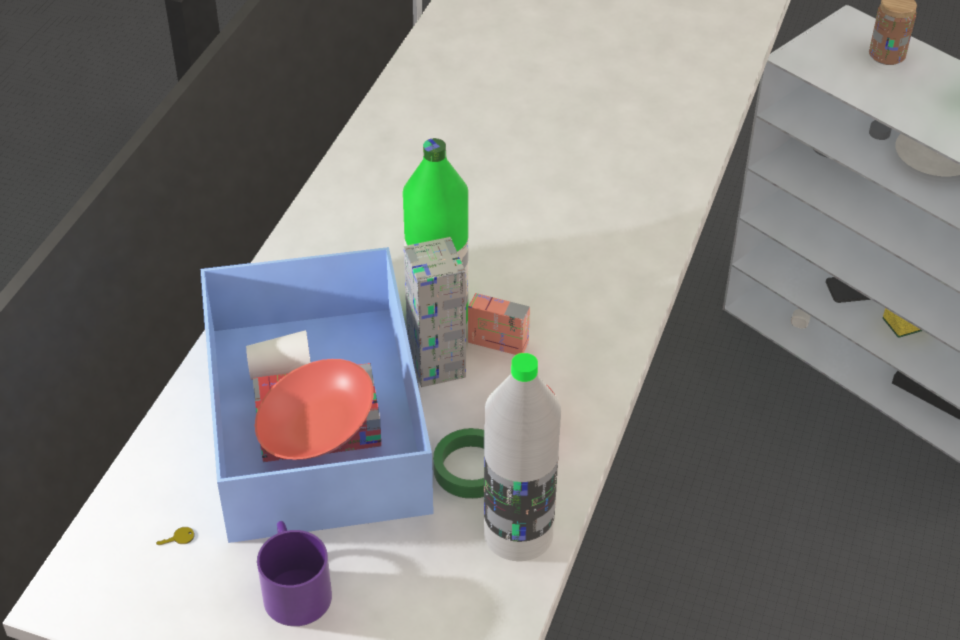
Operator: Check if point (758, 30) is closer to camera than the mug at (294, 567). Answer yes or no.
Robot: No.
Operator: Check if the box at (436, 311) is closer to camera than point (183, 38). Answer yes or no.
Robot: Yes.
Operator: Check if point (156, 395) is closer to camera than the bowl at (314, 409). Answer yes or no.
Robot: No.
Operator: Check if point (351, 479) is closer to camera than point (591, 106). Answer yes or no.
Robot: Yes.
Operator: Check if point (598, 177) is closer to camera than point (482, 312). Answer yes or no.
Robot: No.
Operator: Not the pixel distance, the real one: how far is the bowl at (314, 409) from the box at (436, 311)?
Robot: 0.20 meters.
